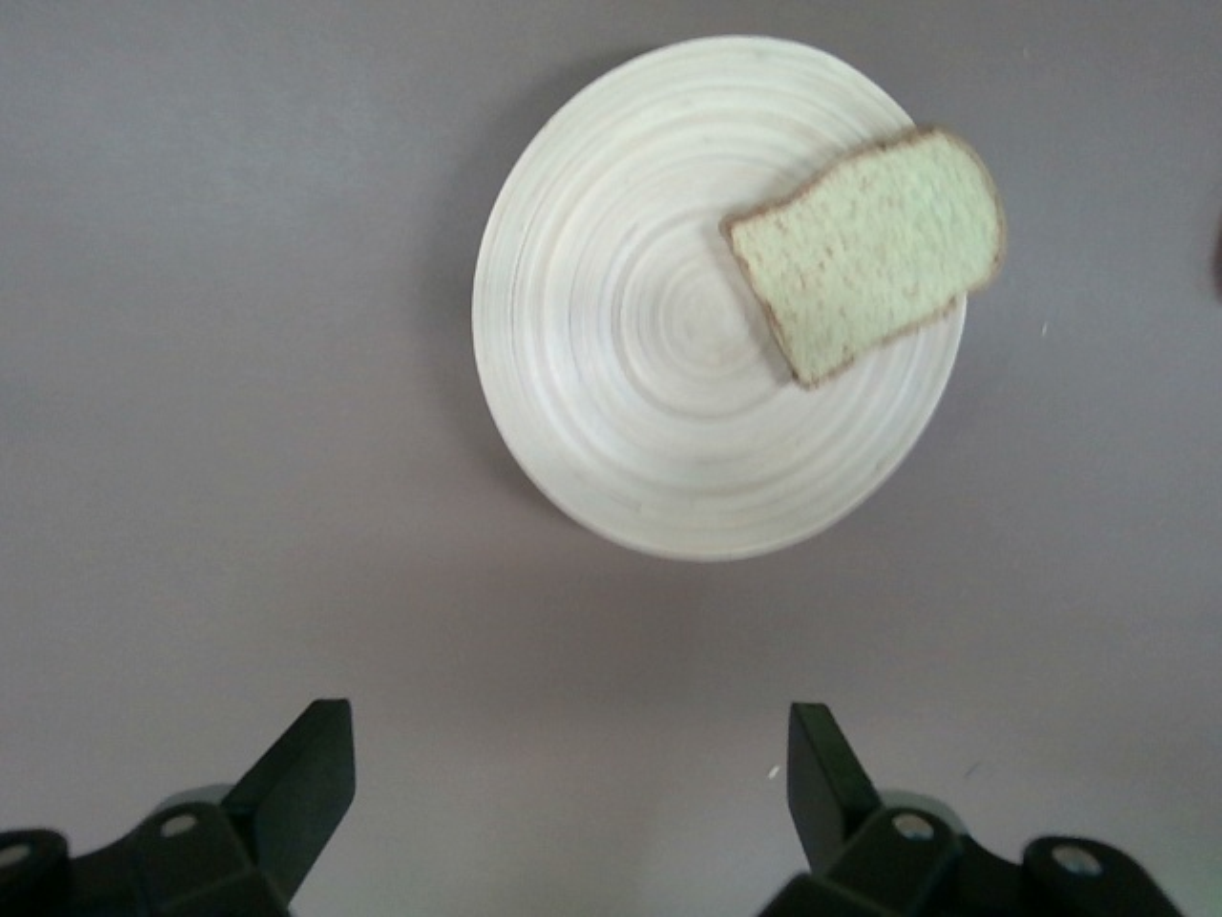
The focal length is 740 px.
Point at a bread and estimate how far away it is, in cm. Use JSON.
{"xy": [863, 256], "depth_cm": 44.0}
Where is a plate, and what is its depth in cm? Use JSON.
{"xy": [646, 402], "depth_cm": 47.7}
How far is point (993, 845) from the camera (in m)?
0.673
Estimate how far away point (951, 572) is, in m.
0.575
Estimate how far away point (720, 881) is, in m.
0.626
